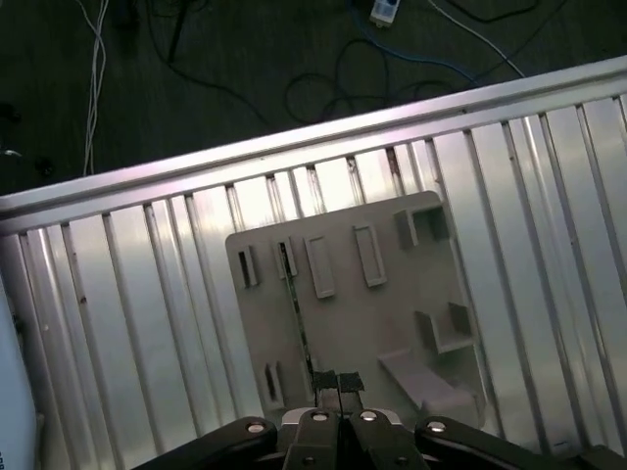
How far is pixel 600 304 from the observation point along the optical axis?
379mm

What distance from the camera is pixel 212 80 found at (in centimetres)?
120.4

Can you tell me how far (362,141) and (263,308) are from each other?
186 millimetres

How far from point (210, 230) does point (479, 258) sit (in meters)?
0.262

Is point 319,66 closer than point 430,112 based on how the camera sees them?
No

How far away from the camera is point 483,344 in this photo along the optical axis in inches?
14.71

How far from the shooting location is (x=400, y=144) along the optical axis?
38.0 cm

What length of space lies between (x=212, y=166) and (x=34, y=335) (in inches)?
8.96

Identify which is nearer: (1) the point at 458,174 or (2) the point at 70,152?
(1) the point at 458,174

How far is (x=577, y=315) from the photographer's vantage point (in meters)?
0.378

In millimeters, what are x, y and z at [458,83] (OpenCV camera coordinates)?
(466, -500, 1232)

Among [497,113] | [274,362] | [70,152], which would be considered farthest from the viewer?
[70,152]

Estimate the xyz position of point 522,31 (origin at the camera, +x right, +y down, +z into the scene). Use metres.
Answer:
(0.686, -0.681, 1.254)

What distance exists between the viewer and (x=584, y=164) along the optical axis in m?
0.384

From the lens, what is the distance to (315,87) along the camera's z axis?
121.4 centimetres

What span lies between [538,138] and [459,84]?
0.968m

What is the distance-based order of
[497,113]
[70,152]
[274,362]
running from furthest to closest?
[70,152] → [497,113] → [274,362]

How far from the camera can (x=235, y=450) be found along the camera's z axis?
101 mm

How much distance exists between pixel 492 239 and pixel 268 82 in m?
1.015

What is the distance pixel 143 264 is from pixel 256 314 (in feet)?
0.384

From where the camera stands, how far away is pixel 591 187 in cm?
38.3

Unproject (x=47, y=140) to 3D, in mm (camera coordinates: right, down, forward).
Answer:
(-823, -307, 1186)

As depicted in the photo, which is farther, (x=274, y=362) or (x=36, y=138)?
(x=36, y=138)
